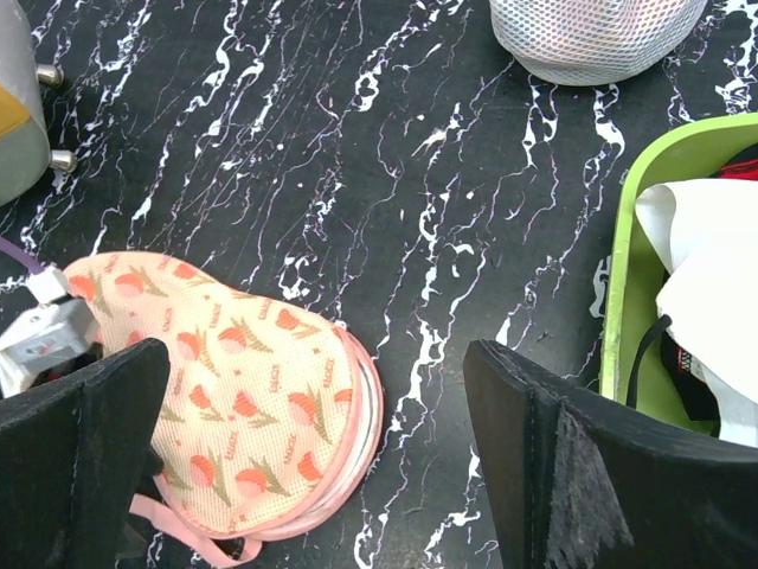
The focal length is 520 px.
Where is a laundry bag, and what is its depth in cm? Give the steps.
Pixel: (267, 433)
Opposite edges: (209, 276), (280, 538)
Size in pixels = sqrt((280 - 209)^2 + (538 - 276)^2) = 271 px
Real size: about 21.7 cm
Depth = focal length * real size / size in pixels = 520 * 21.7 / 271 = 41.6 cm
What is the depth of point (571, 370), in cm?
37.7
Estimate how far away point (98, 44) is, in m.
0.599
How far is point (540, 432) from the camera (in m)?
0.097
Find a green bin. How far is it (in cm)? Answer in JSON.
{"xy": [688, 153], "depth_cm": 33.0}
